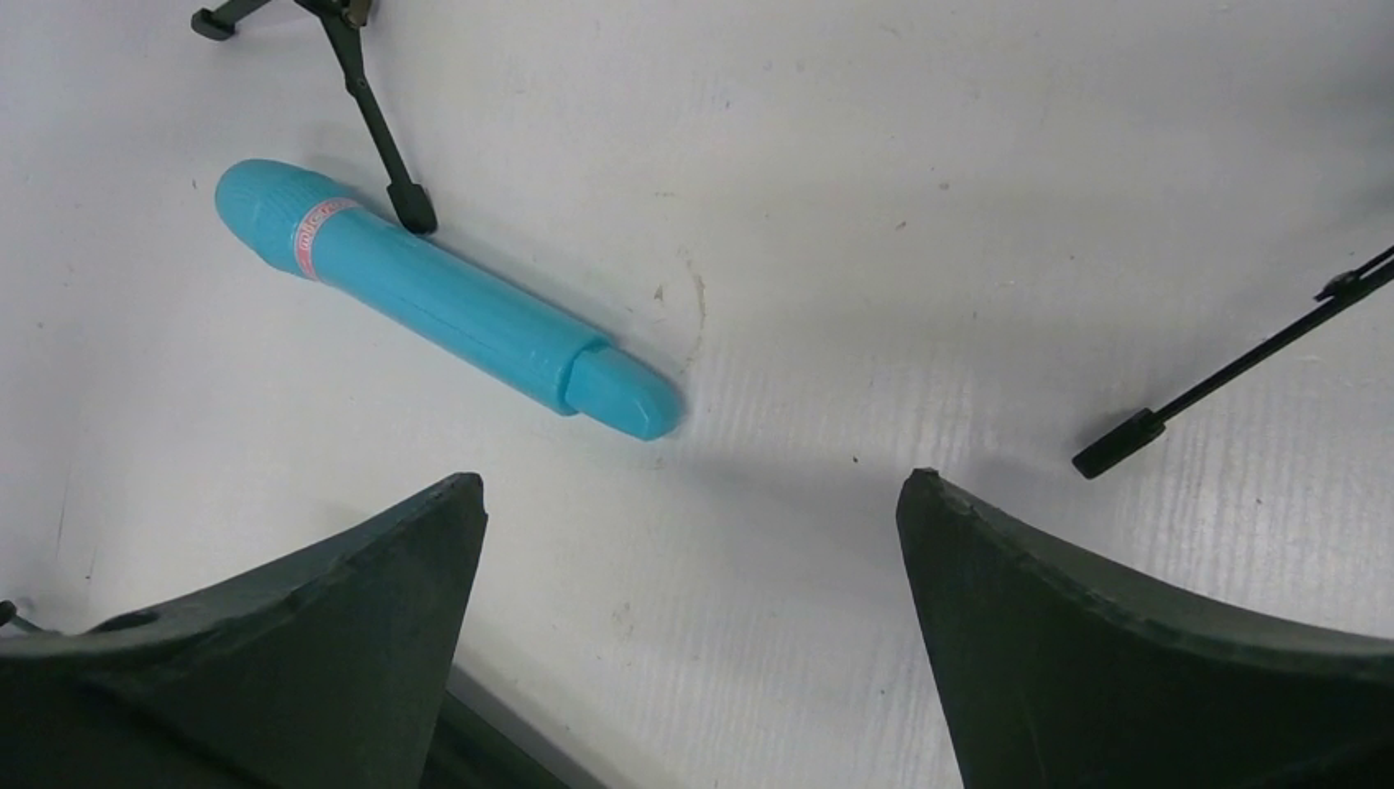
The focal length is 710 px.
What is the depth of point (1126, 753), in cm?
7.2
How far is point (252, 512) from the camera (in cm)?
34.5
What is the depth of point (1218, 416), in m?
0.180
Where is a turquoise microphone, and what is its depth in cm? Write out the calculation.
Location: (293, 212)
Endpoints: (429, 339), (468, 263)
Span in pixels = √((468 - 429)² + (339 - 263)²) = 85 px
Physical span ≈ 3.2 cm
Distance from the camera = focal length · physical span / span in pixels = 710 · 3.2 / 85 = 26.7 cm
